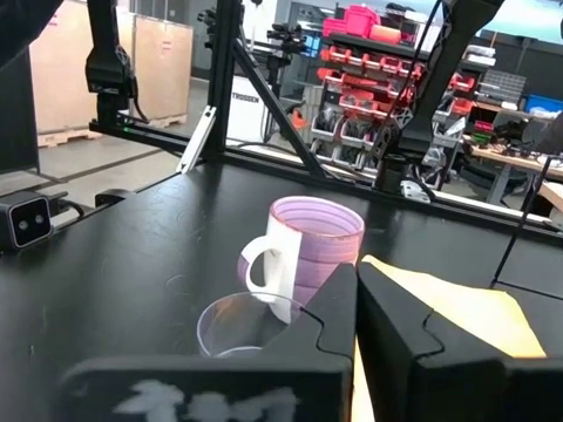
Q1. Does the spot at pixel [257, 318] appear closer to the camera than the spot at pixel [66, 283] in this picture? Answer yes or no.
A1. Yes.

Q2. Less than 200 millimeters between the lens and the spot at pixel [313, 254]? Answer yes or no.
A2. No.

Q3. The spot at pixel [422, 210] — depth? Roughly is fine.
A3. About 703 millimeters.

Q4. Along the viewing direction, how far away is the spot at pixel [271, 22]? Roughly is fine.
A4. About 3370 millimeters.

Q5. distance camera the spot at pixel [73, 312]
Roughly is fine.
A5. About 327 millimeters.

